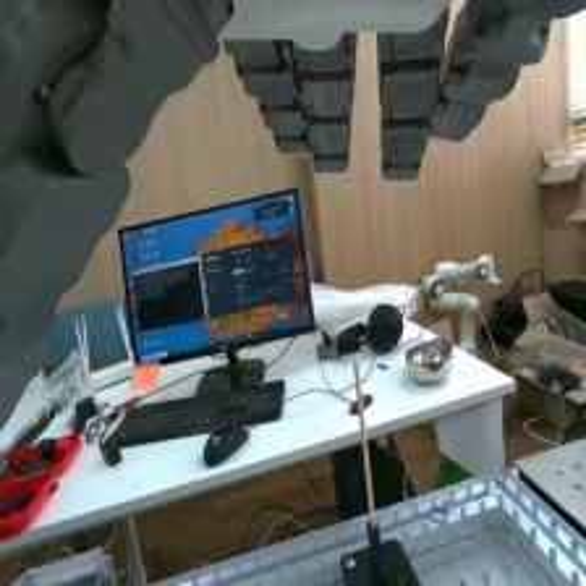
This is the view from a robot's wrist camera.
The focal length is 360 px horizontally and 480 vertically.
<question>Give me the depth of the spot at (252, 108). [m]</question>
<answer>2.636 m, roughly.</answer>
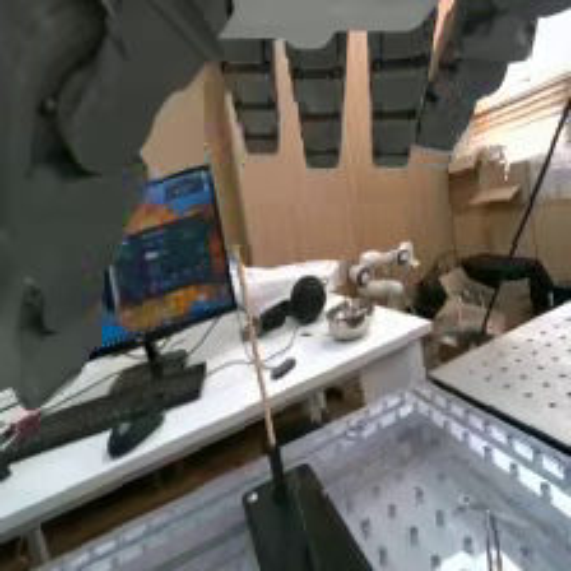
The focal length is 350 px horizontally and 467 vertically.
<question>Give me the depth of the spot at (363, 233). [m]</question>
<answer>2.847 m, roughly.</answer>
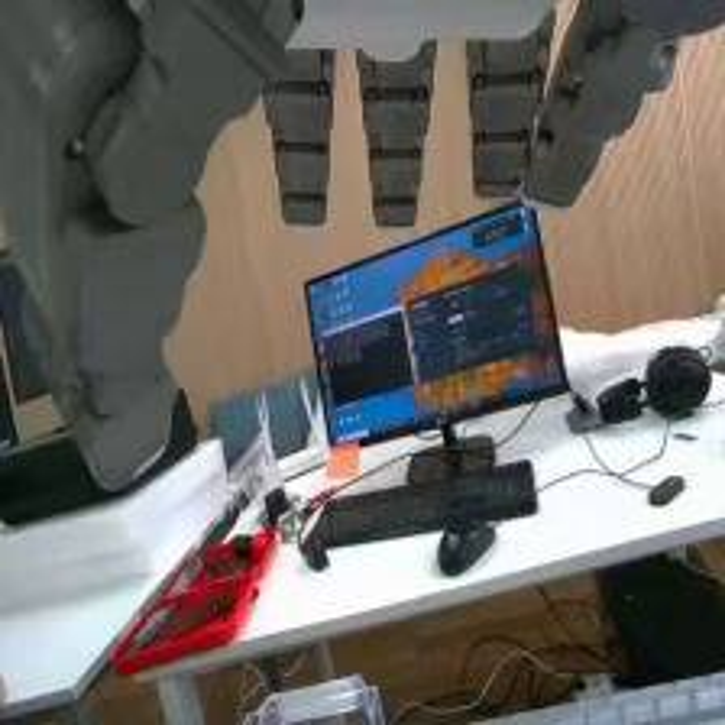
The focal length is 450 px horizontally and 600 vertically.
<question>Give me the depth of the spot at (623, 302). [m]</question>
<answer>2.314 m, roughly.</answer>
